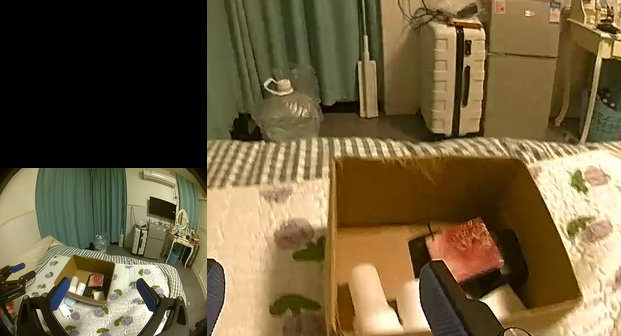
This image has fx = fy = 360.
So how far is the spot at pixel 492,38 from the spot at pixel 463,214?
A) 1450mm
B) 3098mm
A)
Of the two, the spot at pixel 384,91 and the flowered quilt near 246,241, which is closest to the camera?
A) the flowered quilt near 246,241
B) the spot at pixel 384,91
A)
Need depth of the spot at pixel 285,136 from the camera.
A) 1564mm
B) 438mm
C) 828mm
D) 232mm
A)
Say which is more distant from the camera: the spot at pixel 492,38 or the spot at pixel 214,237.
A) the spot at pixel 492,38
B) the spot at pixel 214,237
A)
